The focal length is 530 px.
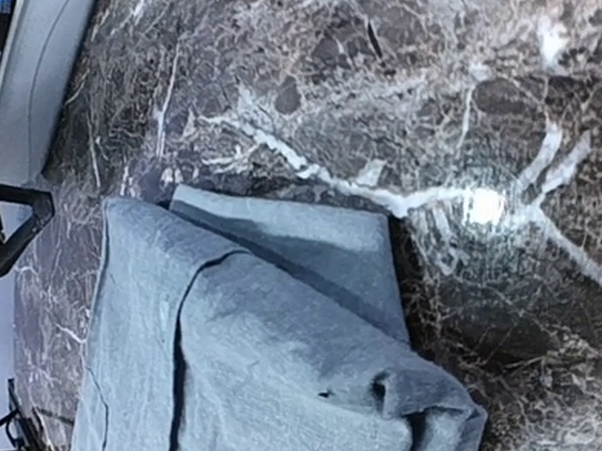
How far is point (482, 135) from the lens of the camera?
0.14 metres

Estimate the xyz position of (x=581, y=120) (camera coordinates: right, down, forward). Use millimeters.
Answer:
(72, -28, 121)

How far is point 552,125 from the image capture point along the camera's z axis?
0.13 m

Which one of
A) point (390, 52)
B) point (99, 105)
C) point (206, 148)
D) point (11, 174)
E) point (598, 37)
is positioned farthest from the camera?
point (11, 174)

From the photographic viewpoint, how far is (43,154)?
529mm

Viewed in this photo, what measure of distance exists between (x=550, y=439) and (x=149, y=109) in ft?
0.96

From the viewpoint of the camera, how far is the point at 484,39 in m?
0.14

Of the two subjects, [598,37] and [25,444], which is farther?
[25,444]

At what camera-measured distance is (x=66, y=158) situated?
18.68 inches

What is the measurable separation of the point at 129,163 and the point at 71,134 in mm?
170

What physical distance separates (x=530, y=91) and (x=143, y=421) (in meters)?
0.20

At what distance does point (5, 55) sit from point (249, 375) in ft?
1.39

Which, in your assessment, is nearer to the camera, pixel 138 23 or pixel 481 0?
pixel 481 0

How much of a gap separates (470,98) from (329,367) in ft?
0.29

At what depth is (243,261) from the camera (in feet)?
0.60

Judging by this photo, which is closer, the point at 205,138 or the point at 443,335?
the point at 443,335

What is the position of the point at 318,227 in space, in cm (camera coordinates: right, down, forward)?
(0.6, 0.1, 17.9)

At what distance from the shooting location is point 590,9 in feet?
0.39

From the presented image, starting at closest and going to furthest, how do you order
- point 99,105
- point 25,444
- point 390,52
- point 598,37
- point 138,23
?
point 598,37 → point 390,52 → point 138,23 → point 99,105 → point 25,444

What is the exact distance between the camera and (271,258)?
0.20 meters

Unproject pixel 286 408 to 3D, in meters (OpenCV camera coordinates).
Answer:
(-0.004, 0.052, 0.143)

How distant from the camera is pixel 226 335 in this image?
157 millimetres

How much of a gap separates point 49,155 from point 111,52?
0.19 metres
